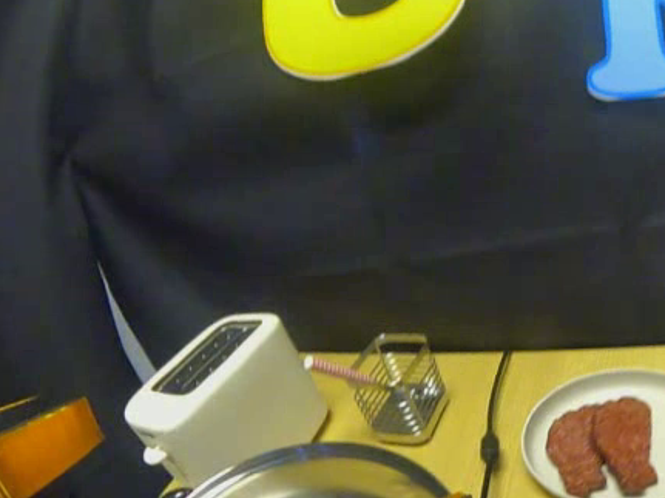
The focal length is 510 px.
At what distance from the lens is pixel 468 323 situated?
2.130ft

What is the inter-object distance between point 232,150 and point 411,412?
1.503 feet

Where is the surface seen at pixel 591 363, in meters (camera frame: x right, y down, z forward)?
(0.316, 0.164, 0.539)

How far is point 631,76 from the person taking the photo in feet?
1.453

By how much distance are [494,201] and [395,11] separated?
29.2cm

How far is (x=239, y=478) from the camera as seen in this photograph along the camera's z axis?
14.38 inches

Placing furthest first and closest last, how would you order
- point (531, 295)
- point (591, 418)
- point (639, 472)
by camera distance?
point (531, 295), point (591, 418), point (639, 472)

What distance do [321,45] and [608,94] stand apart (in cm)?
35.1

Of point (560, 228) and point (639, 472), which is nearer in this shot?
point (639, 472)

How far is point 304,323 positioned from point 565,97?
49.8 cm

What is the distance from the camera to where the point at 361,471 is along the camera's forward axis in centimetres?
34.4

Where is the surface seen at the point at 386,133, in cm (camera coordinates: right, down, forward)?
(5.8, -16.0, 60.4)

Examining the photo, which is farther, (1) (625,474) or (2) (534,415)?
(2) (534,415)

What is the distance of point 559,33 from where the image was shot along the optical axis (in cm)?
47.1

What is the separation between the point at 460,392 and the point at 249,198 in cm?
41.3

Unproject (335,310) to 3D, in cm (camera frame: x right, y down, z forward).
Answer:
(0.3, 9.8, 71.8)

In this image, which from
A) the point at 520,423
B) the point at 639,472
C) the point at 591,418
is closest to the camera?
the point at 639,472

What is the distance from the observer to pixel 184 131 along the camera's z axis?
28.57 inches

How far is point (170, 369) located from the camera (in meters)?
0.509

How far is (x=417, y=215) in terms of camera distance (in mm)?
622

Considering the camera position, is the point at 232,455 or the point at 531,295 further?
the point at 531,295

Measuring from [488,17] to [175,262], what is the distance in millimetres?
584

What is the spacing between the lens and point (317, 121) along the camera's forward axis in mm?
623
